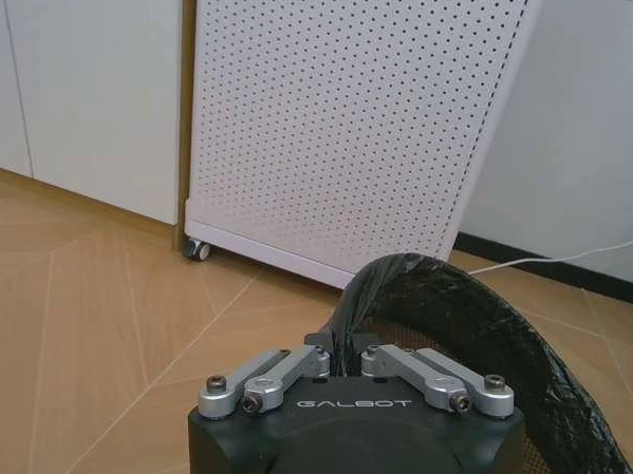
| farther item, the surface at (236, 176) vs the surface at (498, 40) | surface at (236, 176) |
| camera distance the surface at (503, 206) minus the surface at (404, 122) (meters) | 0.48 |
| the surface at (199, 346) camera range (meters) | 0.71 |
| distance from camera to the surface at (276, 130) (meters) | 0.76 |
